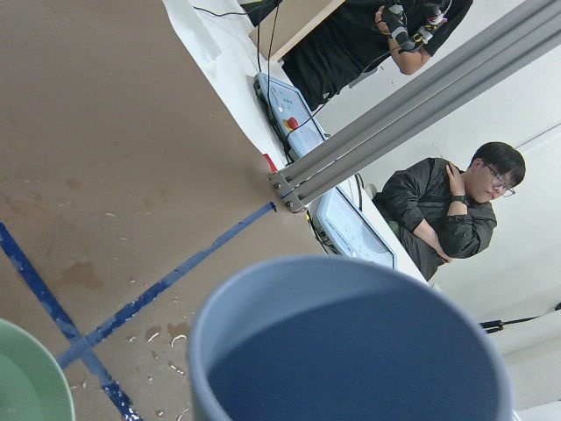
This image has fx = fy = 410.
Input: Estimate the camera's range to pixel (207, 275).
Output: Roughly 41.2 cm.
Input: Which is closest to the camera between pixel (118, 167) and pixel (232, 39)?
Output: Pixel (118, 167) is the nearer one.
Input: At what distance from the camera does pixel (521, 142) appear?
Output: Estimated at 218.4 cm.
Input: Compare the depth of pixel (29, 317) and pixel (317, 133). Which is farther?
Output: Pixel (317, 133) is farther.
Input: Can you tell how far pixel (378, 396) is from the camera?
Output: Its depth is about 14.3 cm.
